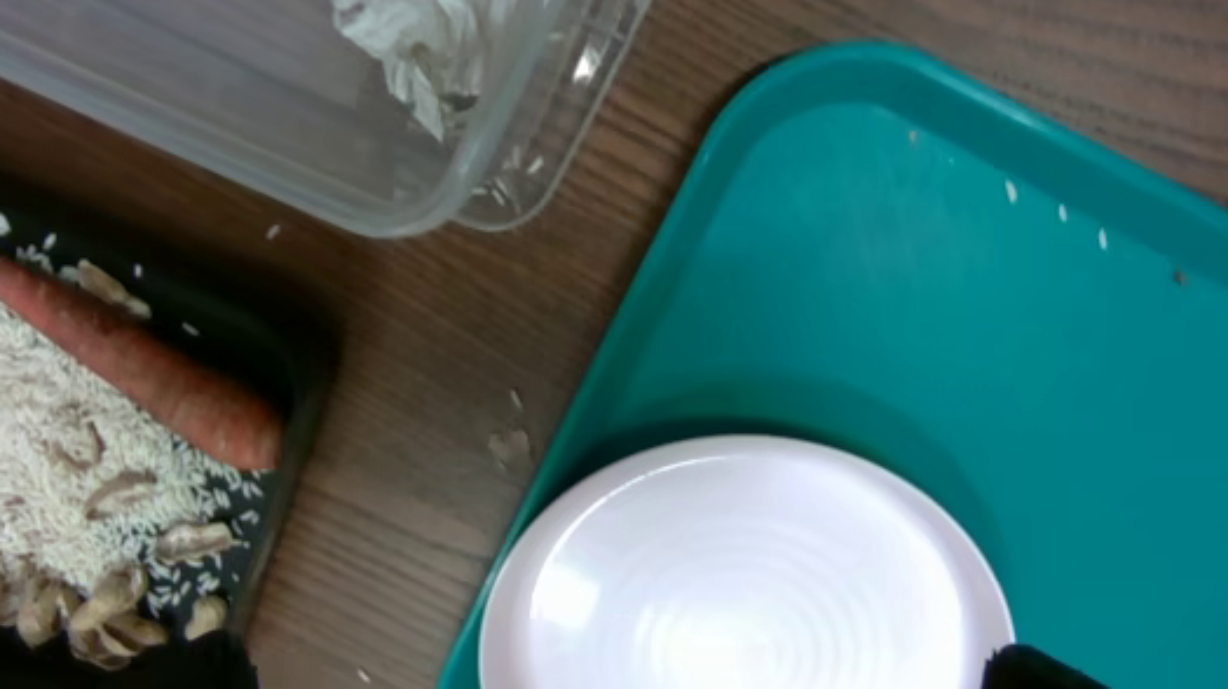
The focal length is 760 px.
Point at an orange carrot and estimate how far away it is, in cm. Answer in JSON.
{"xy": [127, 373], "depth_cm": 25.6}
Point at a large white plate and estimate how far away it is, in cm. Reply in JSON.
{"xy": [748, 626], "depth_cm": 28.5}
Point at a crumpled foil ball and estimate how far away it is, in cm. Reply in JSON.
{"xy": [408, 38], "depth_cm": 19.9}
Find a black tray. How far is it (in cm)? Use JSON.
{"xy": [303, 366], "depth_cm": 25.9}
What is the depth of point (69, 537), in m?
0.293
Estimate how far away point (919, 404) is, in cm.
25.8
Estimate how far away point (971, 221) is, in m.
0.241
